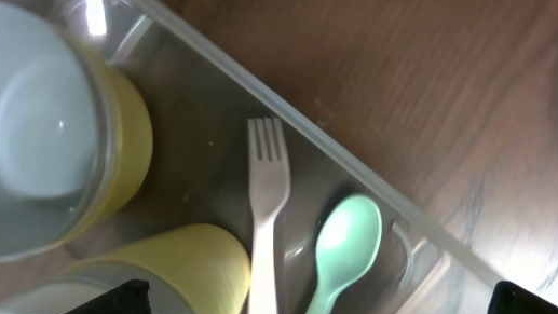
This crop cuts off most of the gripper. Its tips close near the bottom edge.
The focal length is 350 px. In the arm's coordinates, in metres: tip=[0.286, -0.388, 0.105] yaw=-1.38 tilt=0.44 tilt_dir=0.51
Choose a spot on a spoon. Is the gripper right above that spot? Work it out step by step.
Spoon: at (349, 240)
Where the gripper would land: (339, 229)
Error right in the picture ≈ 0.006 m
Error up in the picture ≈ -0.006 m
Picture right, in the arm's axes = (cos(yaw), sin(yaw)) = (cos(-1.38), sin(-1.38)) = (0.190, -0.982)
Picture up, in the arm's axes = (-sin(yaw), cos(yaw)) = (0.982, 0.190)
Move = error right × picture right + error up × picture up = 0.006 × (0.190, -0.982) + (-0.006) × (0.982, 0.190) = (-0.005, -0.007) m
New position = tip + move = (0.286, -0.388) + (-0.005, -0.007) = (0.281, -0.395) m
Distance to move = √((-0.005)² + (-0.007)²) = 0.009 m
Lined up (within 0.02 m)? 0.009 < 0.02, so yes
